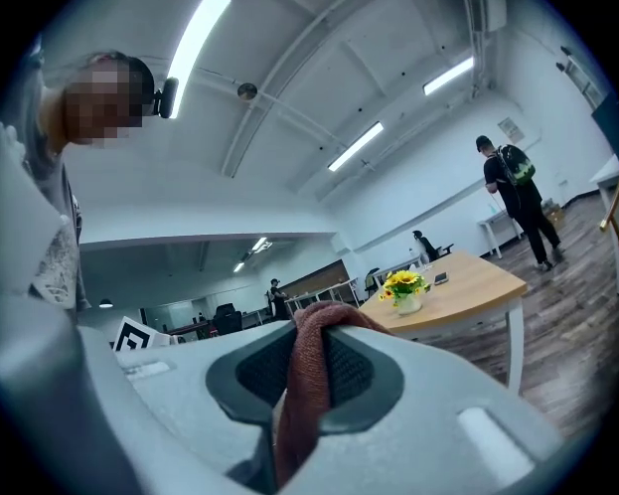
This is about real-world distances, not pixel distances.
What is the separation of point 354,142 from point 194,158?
2.71 metres

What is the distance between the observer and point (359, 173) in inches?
131.54

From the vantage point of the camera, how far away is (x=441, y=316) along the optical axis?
0.36m

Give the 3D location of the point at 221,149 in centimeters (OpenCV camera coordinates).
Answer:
(-150.1, -165.9, 207.4)

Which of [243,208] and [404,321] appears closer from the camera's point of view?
[404,321]

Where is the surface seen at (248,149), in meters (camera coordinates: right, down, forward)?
(-1.005, -1.621, 2.139)

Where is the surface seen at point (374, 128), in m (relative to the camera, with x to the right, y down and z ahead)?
(1.022, -1.885, 1.910)

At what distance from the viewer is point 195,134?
1626mm

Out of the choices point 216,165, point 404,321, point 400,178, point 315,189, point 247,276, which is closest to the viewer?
point 404,321

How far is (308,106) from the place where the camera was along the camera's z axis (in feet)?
6.13

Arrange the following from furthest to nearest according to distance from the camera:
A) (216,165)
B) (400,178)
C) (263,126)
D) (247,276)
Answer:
(247,276)
(400,178)
(216,165)
(263,126)

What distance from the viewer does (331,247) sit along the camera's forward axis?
14.881 feet

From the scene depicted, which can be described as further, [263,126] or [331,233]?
[331,233]

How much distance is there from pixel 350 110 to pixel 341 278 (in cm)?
407.9

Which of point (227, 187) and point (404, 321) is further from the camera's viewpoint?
point (227, 187)

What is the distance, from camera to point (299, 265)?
18.124ft

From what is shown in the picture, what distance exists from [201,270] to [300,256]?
3.84 m

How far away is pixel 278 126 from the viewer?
6.774 feet

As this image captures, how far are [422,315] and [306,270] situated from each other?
4.94m

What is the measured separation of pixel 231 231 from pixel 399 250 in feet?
11.73

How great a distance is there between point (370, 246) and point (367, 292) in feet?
4.06

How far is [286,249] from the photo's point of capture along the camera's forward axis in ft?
19.21

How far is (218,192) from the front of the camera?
2.23 m
